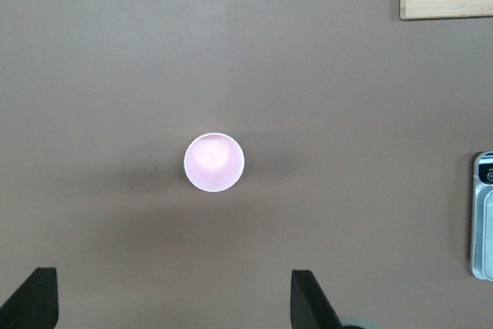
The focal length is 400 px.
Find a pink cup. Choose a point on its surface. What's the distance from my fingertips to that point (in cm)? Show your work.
Where the fingertips would meet: pixel (176, 278), depth: about 16.4 cm
Pink cup: pixel (214, 160), depth: about 56.6 cm
Ahead = object depth - fingertip depth = 56.6 - 16.4 = 40.2 cm
Right of the fingertips: about 3.0 cm
Down from the fingertips: about -1.7 cm
Straight-line distance = sqrt(ahead^2 + right^2 + down^2) = sqrt(40.2^2 + 3.0^2 + (-1.7)^2) = 40.3 cm
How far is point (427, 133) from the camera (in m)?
0.59
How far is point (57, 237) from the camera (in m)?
0.59
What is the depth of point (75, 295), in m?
0.60
